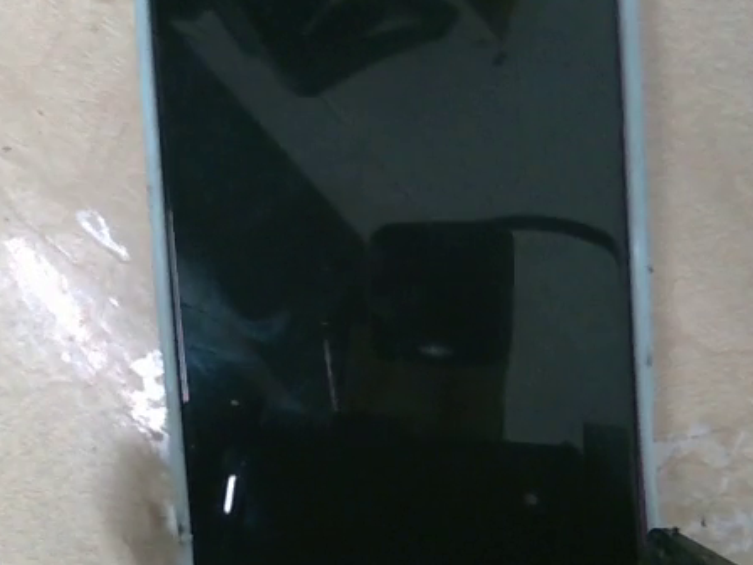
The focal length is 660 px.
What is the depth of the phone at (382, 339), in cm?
10.4
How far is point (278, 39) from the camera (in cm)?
10.5
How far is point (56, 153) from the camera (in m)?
0.118
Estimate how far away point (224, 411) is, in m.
0.108
